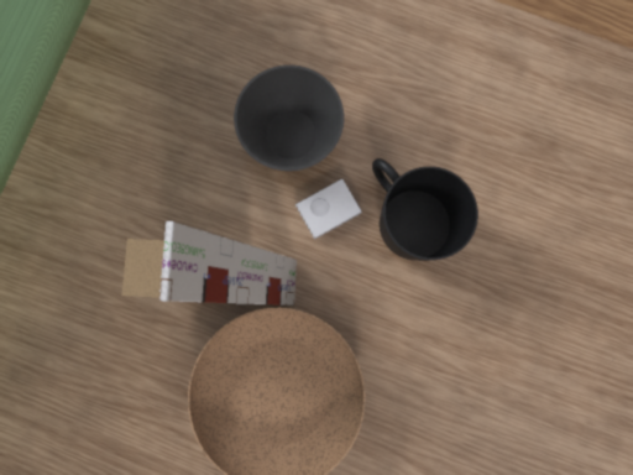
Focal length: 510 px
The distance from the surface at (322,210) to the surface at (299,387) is 19.5 cm.
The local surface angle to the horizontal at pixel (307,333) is 33 degrees.
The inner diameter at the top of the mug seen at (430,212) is 9.0 cm.
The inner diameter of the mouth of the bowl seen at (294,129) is 11.0 cm.
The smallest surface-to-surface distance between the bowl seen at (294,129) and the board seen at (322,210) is 3.3 cm.
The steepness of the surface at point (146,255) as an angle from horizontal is 0 degrees.
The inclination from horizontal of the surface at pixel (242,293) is 73 degrees.
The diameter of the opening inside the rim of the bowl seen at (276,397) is 17.4 cm.
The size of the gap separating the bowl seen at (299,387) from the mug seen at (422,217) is 10.3 cm.
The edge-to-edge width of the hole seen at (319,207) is 2.1 cm.
